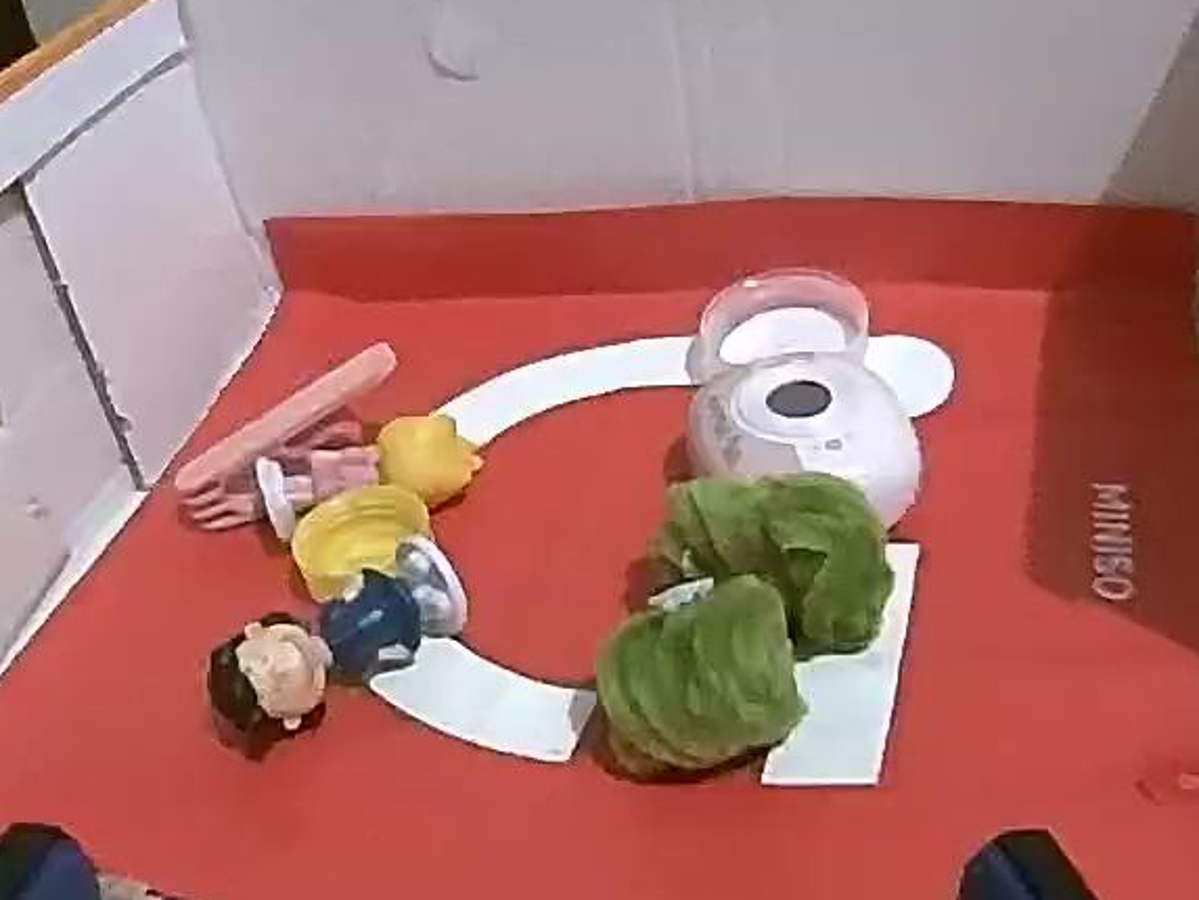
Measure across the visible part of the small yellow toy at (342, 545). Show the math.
Physical size ≈ 3.1 cm
Opposite edges: (295, 564), (427, 511)
Apparent size = √((427 − 295)² + (564 − 511)²) = 142 px
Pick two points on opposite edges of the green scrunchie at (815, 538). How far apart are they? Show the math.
Physical size ≈ 4.3 cm
Opposite edges: (684, 484), (886, 605)
Apparent size = √((886 − 684)² + (605 − 484)²) = 235 px
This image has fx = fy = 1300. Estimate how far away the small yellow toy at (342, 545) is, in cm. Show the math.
Depth = focal length × physical size ÷ apparent size = 1300 × 3.1 ÷ 142 = 28.4 cm
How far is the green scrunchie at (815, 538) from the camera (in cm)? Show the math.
Depth = focal length × physical size ÷ apparent size = 1300 × 4.3 ÷ 235 = 23.8 cm
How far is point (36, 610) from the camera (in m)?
0.297
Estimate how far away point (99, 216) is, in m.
0.309
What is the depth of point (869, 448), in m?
0.249
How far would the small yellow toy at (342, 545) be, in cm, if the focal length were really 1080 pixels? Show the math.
Depth = focal length × physical size ÷ apparent size = 1080 × 3.1 ÷ 142 = 23.6 cm
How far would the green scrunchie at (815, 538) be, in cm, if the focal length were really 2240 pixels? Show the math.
Depth = focal length × physical size ÷ apparent size = 2240 × 4.3 ÷ 235 = 41.0 cm
